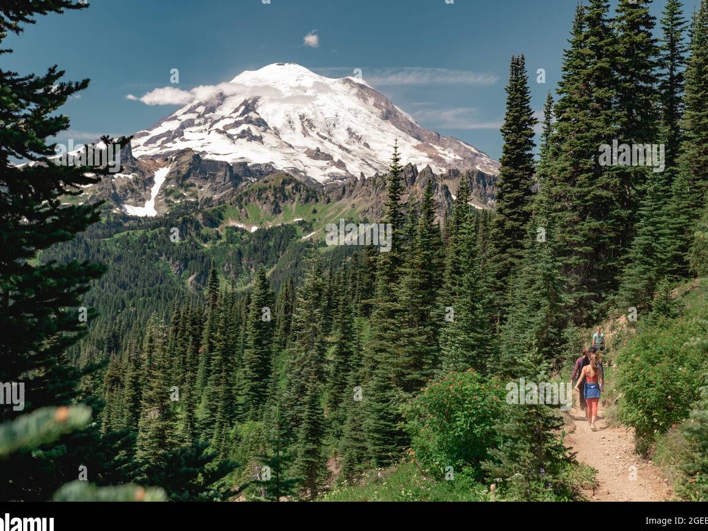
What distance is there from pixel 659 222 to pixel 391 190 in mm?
24640

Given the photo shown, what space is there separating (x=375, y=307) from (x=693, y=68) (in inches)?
1445

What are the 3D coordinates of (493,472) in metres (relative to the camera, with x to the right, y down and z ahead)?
(3.65, 5.39, 11.65)

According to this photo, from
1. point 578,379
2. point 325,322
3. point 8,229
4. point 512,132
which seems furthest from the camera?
point 325,322

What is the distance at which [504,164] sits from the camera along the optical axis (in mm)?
42630

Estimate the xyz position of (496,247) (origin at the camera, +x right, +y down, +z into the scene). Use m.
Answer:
(13.37, -1.71, 41.67)

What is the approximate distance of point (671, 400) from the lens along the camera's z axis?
13135mm

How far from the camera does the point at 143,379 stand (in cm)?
6966

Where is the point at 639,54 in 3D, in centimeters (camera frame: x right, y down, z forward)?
(2153, -1590, 3347)

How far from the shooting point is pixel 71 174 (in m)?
11.4

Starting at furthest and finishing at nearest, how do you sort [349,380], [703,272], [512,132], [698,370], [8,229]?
1. [349,380]
2. [512,132]
3. [703,272]
4. [698,370]
5. [8,229]

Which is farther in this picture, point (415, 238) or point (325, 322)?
point (325, 322)

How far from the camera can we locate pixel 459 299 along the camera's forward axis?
29.9 meters

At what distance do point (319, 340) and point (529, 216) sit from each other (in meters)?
30.0

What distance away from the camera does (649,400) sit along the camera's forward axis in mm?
13080

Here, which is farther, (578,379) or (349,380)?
(349,380)

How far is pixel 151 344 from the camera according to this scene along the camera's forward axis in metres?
75.2

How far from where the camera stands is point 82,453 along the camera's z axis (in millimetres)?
10071

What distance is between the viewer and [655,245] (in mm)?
26621

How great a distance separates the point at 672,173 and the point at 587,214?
11928 mm

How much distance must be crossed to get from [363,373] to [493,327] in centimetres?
1462

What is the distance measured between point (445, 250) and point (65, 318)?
48979 millimetres
